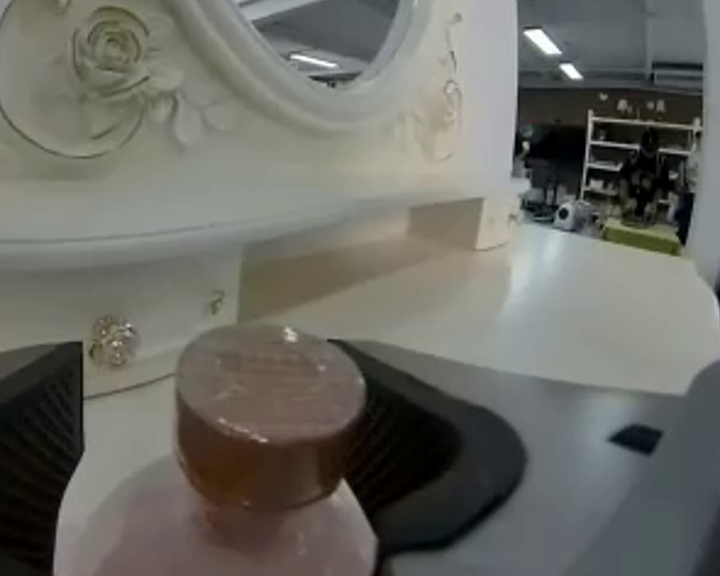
Let me check the distance from the drawer knobs seen at (x=115, y=342) to pixel (x=150, y=8). Roughly is fine. Tell me briefly. Write 'skip' for anything that's not in the picture. Answer: The estimated distance from pixel (x=150, y=8) to the drawer knobs seen at (x=115, y=342) is 0.24m.
what is distance of pixel (x=250, y=484) to the camera
Roughly is fine. Tell me briefly. Answer: Along the camera's viewing axis, pixel (x=250, y=484) is 0.08m out.
Does pixel (x=57, y=308) or pixel (x=291, y=176) sit farther from the camera? Tell me briefly. Answer: In this photo, of pixel (x=57, y=308) and pixel (x=291, y=176), the more distant one is pixel (x=291, y=176).
